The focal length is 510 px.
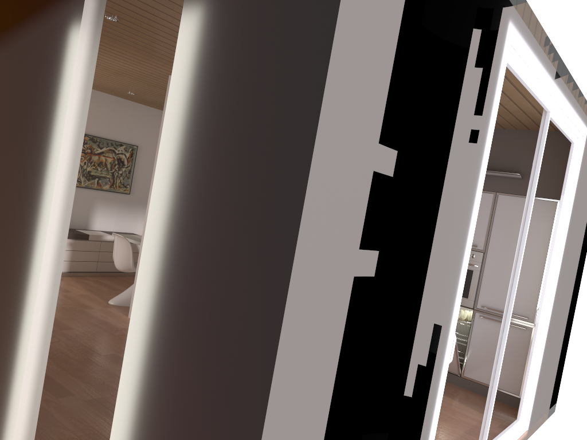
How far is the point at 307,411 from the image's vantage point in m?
1.61

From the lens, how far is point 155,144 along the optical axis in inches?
335

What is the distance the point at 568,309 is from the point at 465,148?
350 centimetres

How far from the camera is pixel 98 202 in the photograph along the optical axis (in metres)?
7.89

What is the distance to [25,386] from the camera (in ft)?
7.72

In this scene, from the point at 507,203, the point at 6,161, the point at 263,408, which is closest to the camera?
the point at 263,408

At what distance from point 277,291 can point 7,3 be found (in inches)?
97.4

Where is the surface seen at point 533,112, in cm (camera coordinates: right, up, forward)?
(205, 92, 434)

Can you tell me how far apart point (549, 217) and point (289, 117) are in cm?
421

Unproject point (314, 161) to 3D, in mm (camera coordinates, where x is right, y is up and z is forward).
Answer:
(59, 164, 1430)

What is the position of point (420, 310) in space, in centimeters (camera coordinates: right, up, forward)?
(54, -39, 218)

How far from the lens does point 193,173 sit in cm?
173

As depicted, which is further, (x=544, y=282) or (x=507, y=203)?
(x=507, y=203)

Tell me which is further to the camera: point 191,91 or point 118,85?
point 118,85

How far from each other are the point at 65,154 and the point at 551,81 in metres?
2.86

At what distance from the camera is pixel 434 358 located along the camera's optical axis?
7.85ft

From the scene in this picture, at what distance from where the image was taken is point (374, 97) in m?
1.62

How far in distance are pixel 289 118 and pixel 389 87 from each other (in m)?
0.41

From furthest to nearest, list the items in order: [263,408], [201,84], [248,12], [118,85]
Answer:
1. [118,85]
2. [201,84]
3. [248,12]
4. [263,408]

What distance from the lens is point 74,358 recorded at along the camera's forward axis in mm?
4178

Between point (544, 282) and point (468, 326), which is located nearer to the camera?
point (544, 282)

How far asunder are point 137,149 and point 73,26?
6.13 metres

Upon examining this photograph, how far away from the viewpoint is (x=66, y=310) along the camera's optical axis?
5468mm
